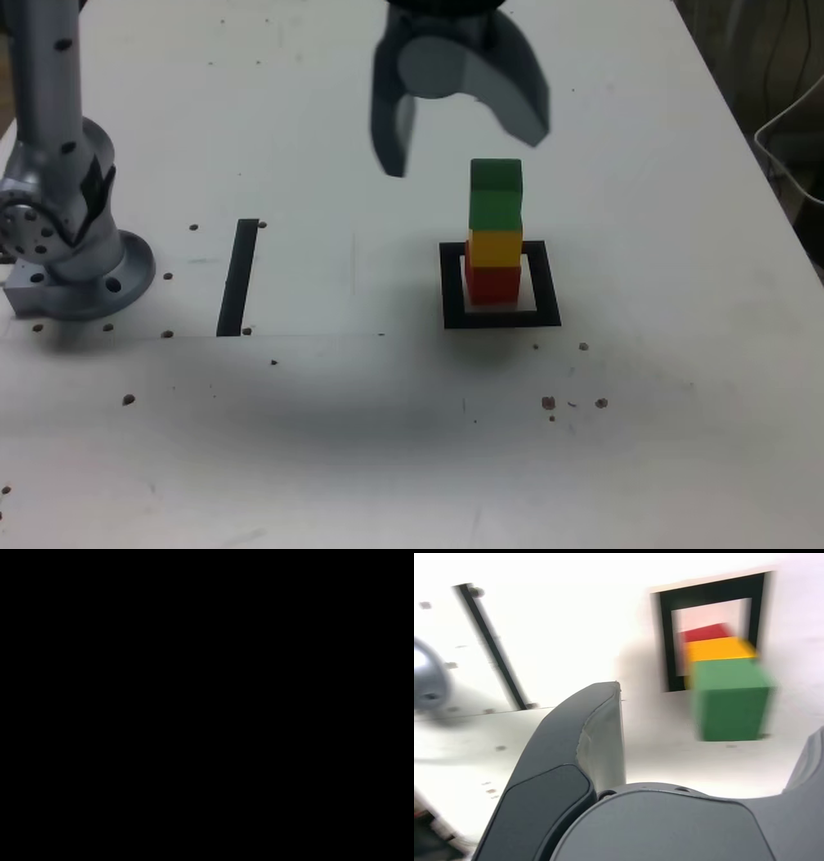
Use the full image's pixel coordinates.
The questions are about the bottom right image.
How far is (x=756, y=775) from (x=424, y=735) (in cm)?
48.2

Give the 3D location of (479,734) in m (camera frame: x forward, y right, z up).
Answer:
(0.354, -0.197, -0.038)

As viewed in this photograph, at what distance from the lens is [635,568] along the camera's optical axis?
0.714 feet

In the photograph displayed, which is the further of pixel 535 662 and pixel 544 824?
pixel 535 662

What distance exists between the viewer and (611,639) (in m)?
0.256

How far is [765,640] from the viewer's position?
24.0 centimetres

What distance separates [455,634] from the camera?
270mm

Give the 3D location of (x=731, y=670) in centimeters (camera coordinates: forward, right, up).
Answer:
(16.3, 7.5, 2.4)

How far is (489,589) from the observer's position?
0.241 metres

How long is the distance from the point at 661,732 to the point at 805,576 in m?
0.205

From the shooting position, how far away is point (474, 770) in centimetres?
40.1

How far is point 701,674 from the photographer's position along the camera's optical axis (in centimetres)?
16.5

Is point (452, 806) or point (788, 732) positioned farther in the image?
point (452, 806)

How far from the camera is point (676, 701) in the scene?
0.949ft

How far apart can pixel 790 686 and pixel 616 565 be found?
0.217 meters

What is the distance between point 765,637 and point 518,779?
0.255 metres

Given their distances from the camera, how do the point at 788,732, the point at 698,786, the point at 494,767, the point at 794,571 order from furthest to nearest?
1. the point at 494,767
2. the point at 698,786
3. the point at 788,732
4. the point at 794,571
